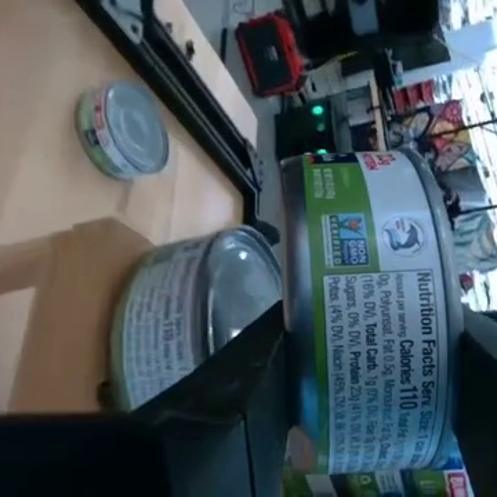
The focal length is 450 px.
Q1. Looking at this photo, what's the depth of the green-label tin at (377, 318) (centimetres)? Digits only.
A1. 8.5

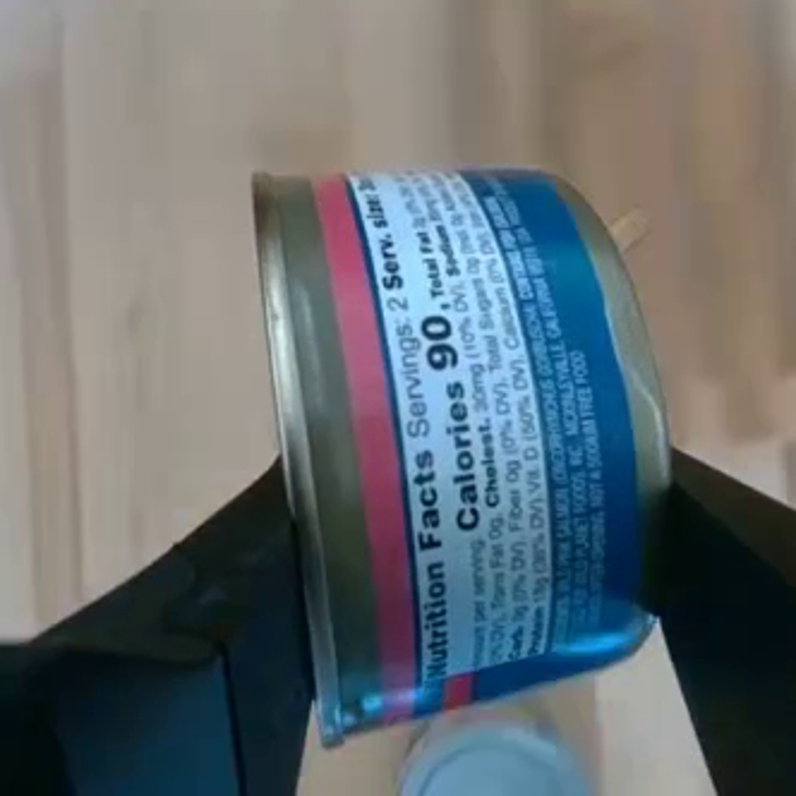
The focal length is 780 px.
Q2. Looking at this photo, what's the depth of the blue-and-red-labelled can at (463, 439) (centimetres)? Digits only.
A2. 8.5

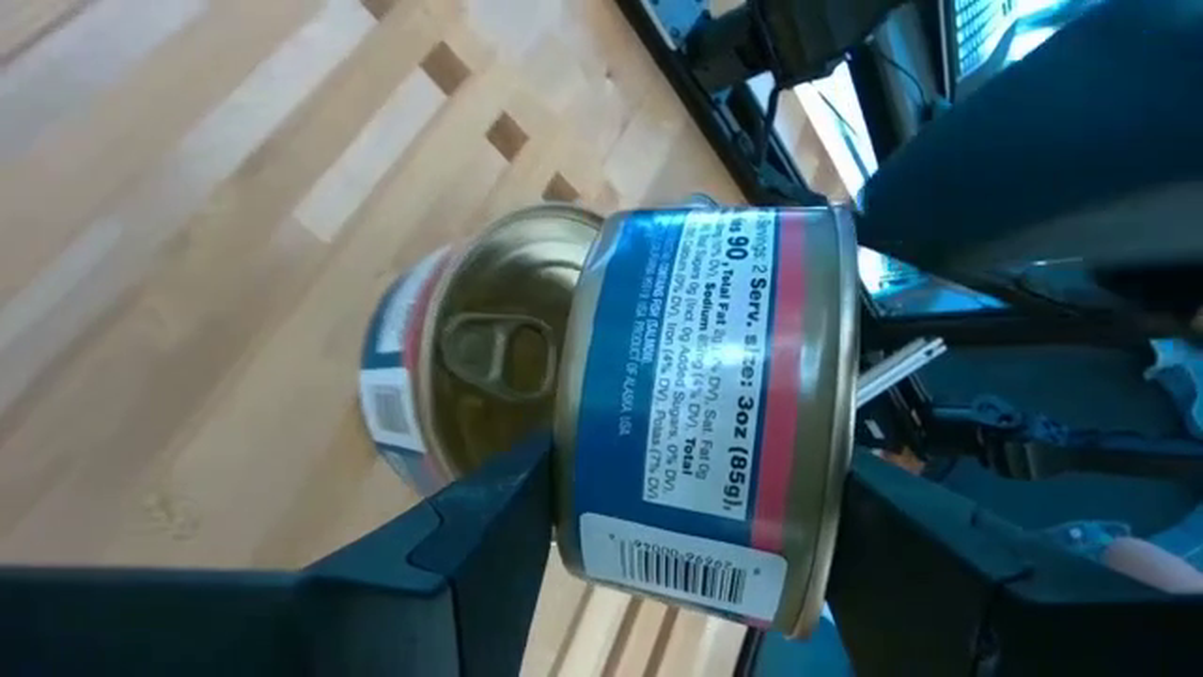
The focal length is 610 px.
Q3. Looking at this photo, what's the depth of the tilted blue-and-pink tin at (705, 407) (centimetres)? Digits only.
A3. 8.5

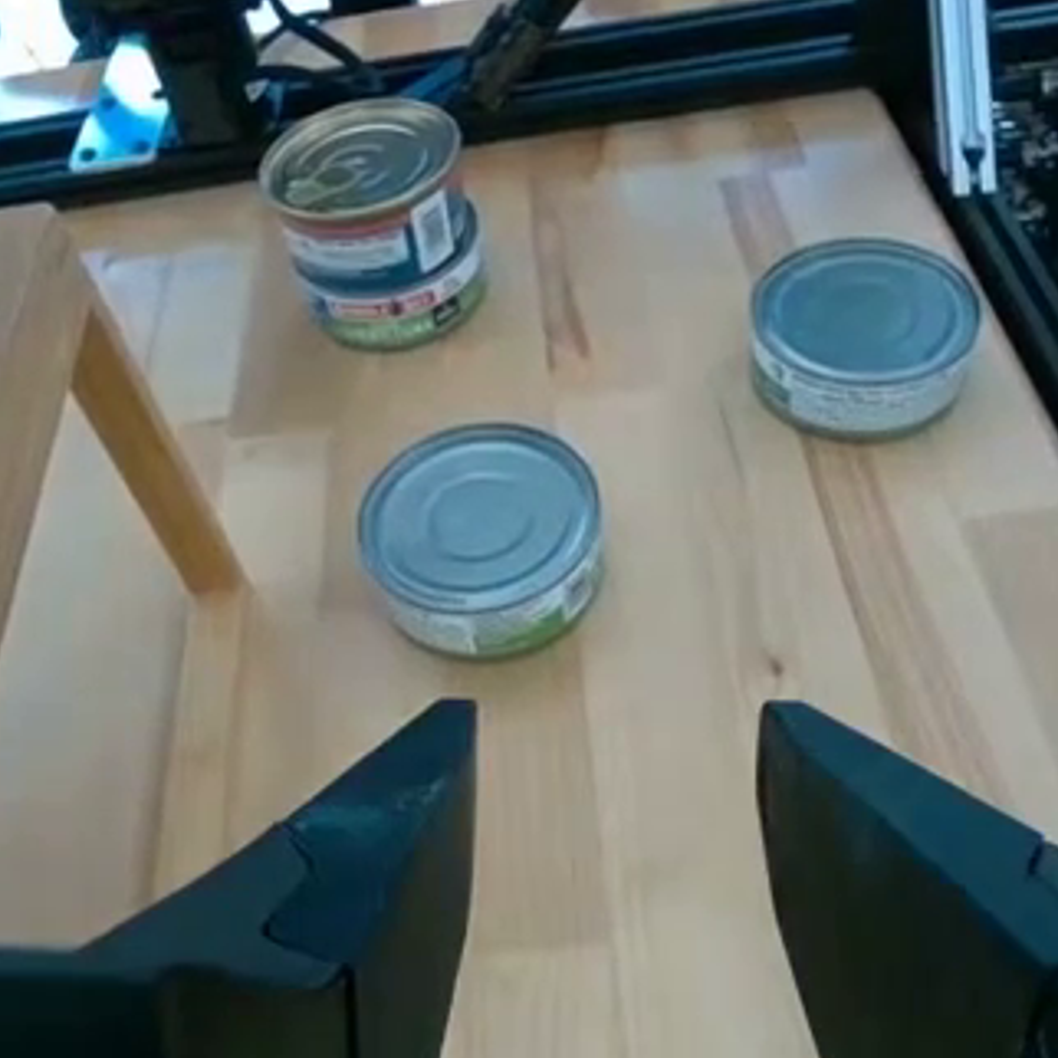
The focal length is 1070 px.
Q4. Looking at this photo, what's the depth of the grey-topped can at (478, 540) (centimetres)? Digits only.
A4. 36.5

